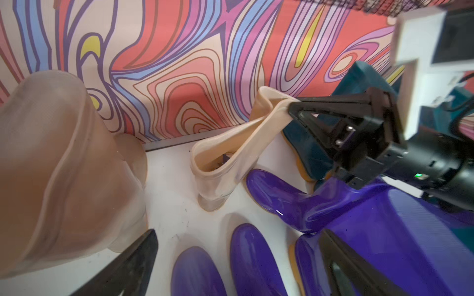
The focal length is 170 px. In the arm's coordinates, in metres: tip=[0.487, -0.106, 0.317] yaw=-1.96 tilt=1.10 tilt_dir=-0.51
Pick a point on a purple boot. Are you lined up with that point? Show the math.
Purple boot: pixel (196, 280)
Spot straight below the gripper: (205, 262)
Error right in the image ≈ -0.012 m
Error up in the image ≈ -0.024 m
Image right, in the arm's axes = (cos(yaw), sin(yaw)) = (cos(-1.96), sin(-1.96)) = (-0.379, -0.925)
Image up, in the arm's axes = (-sin(yaw), cos(yaw)) = (0.925, -0.379)
Move = error right × image right + error up × image up = -0.012 × (-0.379, -0.925) + (-0.024) × (0.925, -0.379) = (-0.018, 0.020) m
Target = tip + move = (0.487, -0.106) + (-0.018, 0.020) = (0.469, -0.086) m
Length of the move = √((-0.018)² + 0.020²) = 0.027 m
Lined up (within 0.02 m)? 0.027 ≥ 0.02, so no
